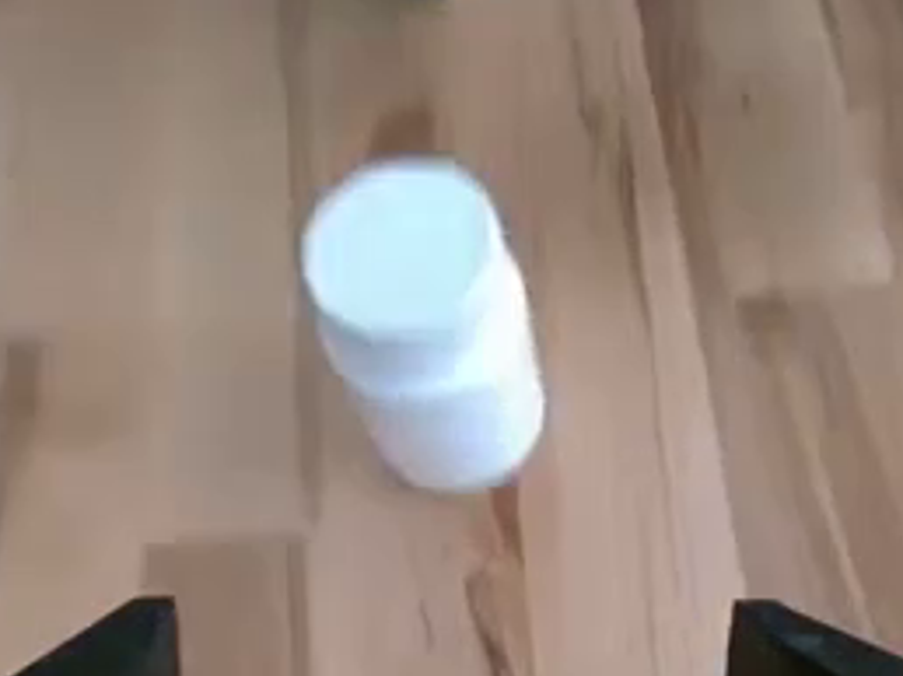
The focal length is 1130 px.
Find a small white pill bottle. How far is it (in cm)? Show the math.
Pixel: (418, 288)
Edges: (326, 352), (526, 302)
Apparent size = √((526 − 326)² + (352 − 302)²) = 206 px
True size ≈ 3.9 cm
Distance = focal length × true size ÷ apparent size = 1130 × 3.9 ÷ 206 = 21.4 cm
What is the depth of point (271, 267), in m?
0.297
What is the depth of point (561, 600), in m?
0.242
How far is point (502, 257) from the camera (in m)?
0.206
